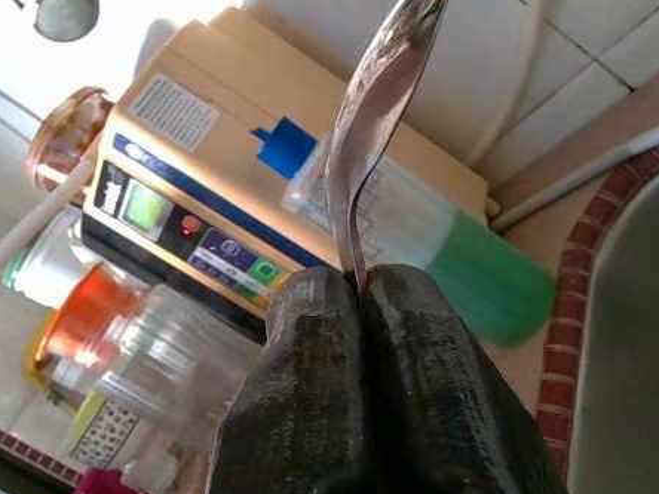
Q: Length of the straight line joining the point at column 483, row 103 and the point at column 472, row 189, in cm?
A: 6.9
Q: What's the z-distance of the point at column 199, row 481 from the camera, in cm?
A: 45.3
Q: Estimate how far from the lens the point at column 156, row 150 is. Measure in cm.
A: 36.7
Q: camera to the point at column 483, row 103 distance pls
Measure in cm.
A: 47.6
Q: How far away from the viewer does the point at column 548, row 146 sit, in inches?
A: 19.1
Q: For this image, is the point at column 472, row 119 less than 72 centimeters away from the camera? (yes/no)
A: yes
